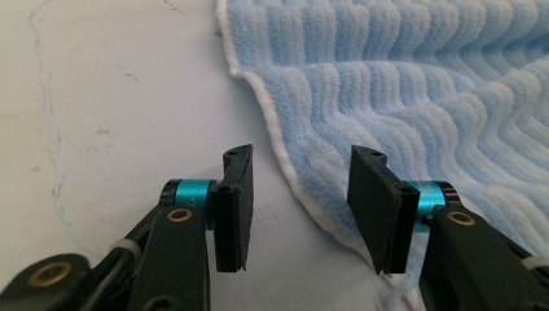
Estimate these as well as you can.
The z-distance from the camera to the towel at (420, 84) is 14.9 centimetres.
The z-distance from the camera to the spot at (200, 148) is 12.1 centimetres.
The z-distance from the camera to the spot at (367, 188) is 8.6 centimetres.
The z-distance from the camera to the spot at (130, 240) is 6.6 centimetres.
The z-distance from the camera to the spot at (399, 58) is 16.5 centimetres.
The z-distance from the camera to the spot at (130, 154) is 11.3 centimetres.
